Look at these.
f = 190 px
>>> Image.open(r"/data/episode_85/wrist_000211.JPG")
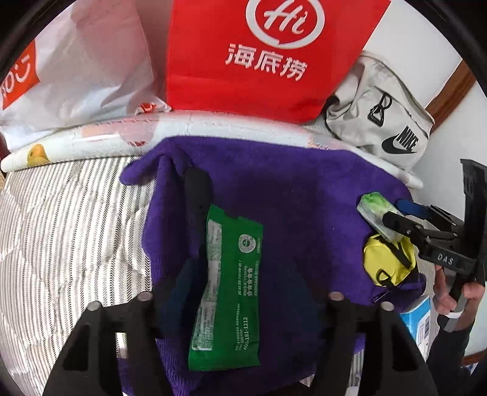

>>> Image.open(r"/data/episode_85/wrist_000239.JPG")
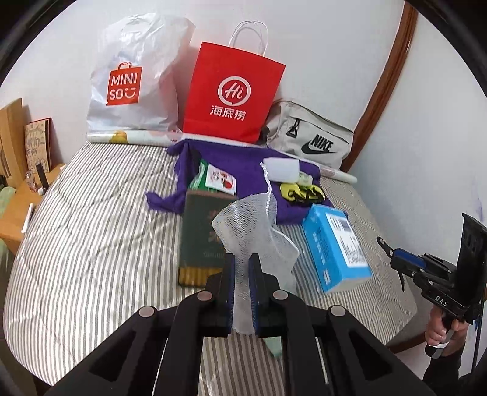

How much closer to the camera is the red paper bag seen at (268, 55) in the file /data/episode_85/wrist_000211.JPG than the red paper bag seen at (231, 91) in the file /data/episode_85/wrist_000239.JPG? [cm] 25.8 cm.
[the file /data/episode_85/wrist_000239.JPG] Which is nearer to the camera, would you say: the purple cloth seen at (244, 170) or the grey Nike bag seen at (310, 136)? The purple cloth.
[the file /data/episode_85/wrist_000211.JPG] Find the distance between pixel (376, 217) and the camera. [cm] 19.2 cm.
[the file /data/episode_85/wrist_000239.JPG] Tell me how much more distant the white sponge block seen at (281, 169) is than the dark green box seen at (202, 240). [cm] 19.7 cm.
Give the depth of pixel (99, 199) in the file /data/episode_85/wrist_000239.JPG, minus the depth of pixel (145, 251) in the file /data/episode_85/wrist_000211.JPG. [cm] 14.6 cm.
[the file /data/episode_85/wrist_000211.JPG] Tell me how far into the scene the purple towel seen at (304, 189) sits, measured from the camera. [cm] 20.2 cm.
